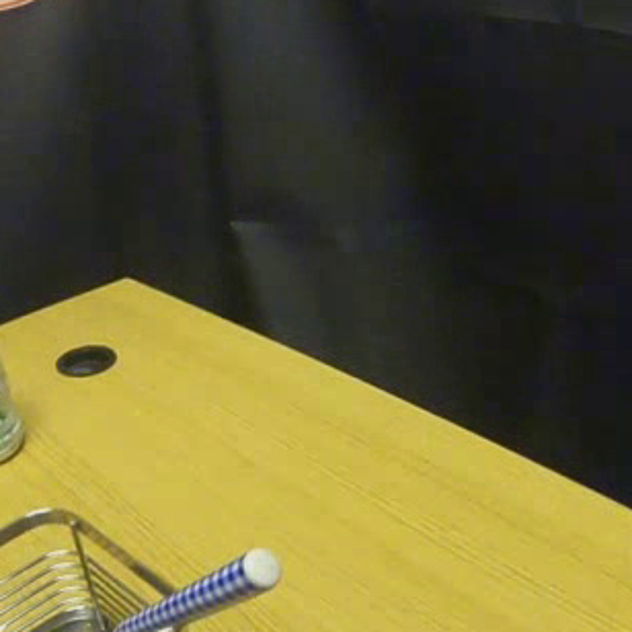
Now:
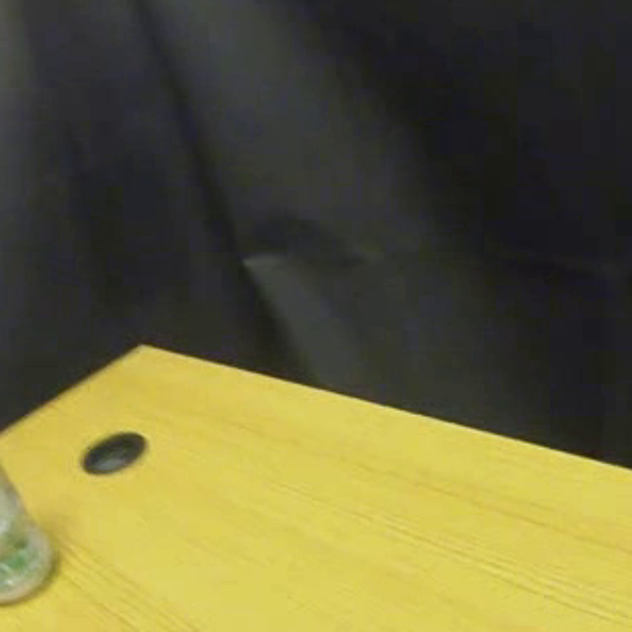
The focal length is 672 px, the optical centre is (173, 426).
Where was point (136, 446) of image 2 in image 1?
[106, 358]
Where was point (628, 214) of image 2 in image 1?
[586, 245]
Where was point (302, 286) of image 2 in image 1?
[279, 254]
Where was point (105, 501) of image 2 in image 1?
[73, 398]
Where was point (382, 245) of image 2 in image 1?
[361, 231]
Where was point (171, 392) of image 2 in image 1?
[145, 321]
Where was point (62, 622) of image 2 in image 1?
[21, 489]
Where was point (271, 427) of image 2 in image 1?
[225, 364]
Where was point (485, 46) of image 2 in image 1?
[498, 76]
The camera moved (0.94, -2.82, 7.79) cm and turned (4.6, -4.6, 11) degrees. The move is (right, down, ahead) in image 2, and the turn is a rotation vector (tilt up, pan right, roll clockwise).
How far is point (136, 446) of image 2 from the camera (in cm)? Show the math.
Same point in image 1: (106, 358)
Lens distortion: too large to triangulate
Estimated depth ~ 53.1 cm
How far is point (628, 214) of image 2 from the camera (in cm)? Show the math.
Same point in image 1: (586, 245)
Lens distortion: too large to triangulate
Estimated depth ~ 49.0 cm
